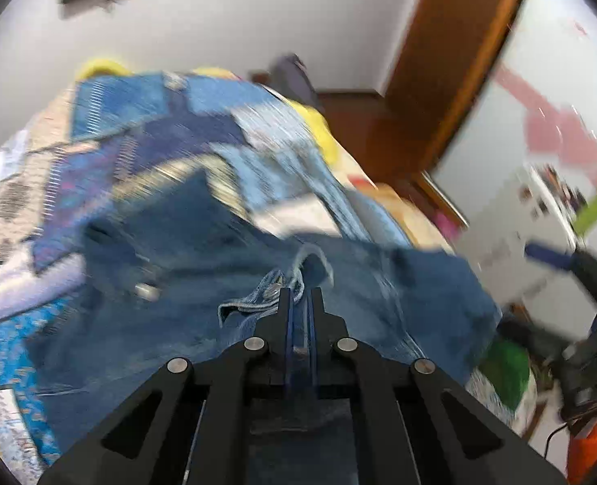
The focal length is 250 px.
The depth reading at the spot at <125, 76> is 43 cm.
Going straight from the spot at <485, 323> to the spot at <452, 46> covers 186 cm.
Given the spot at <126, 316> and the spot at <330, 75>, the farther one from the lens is the spot at <330, 75>.
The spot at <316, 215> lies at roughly 31 cm from the camera.
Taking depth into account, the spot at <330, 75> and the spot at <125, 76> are 159 cm apart.
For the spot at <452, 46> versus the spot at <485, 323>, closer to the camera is the spot at <485, 323>.
